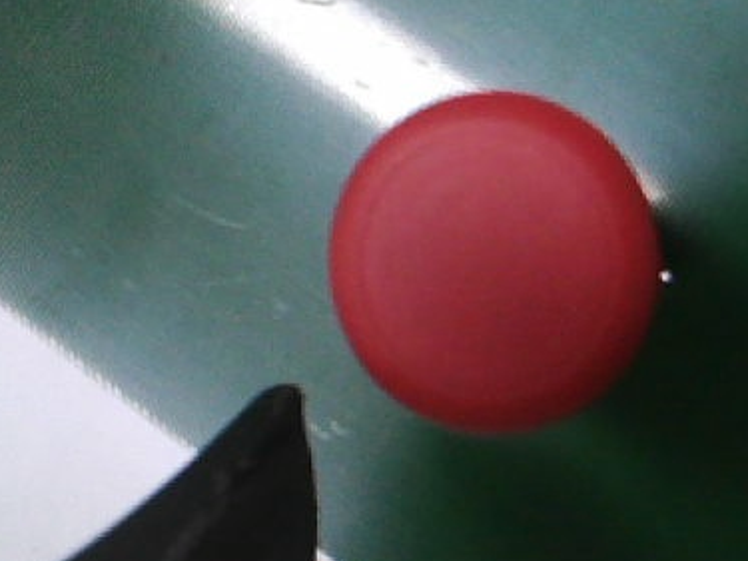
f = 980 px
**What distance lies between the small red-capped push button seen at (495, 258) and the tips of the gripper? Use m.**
0.025m

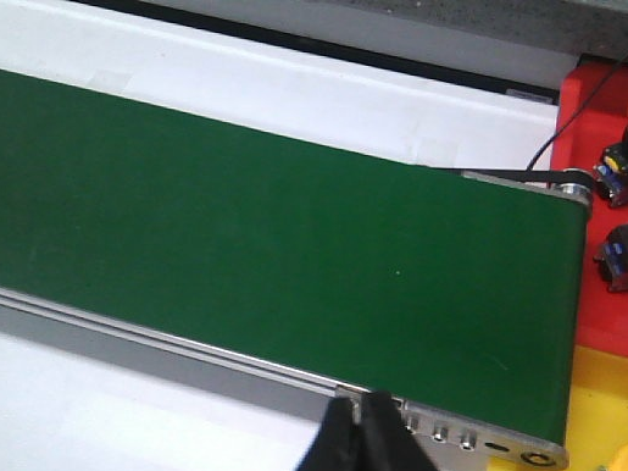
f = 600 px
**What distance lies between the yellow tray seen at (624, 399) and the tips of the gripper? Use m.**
0.297m

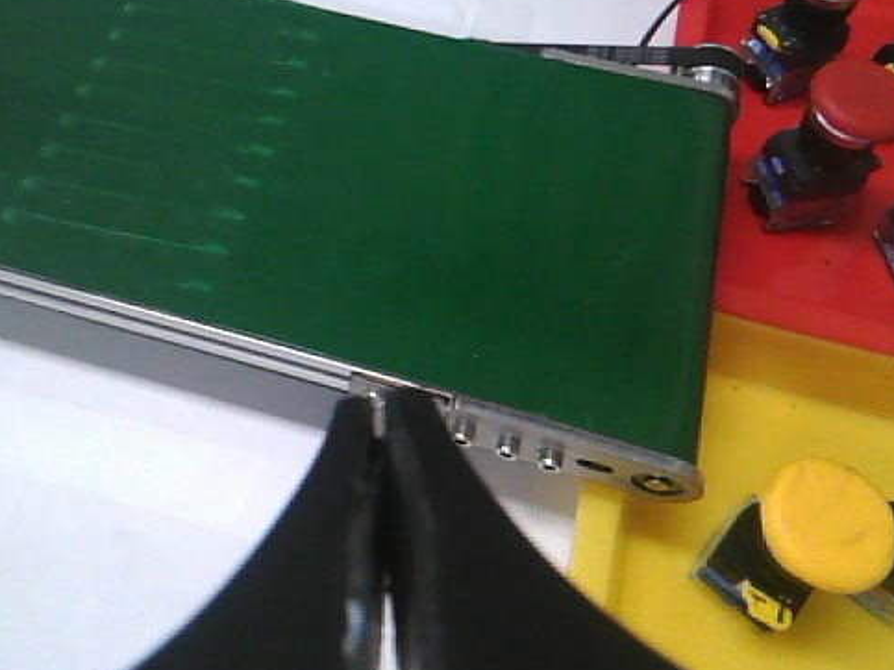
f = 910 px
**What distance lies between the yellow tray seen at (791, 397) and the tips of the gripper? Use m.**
0.297m

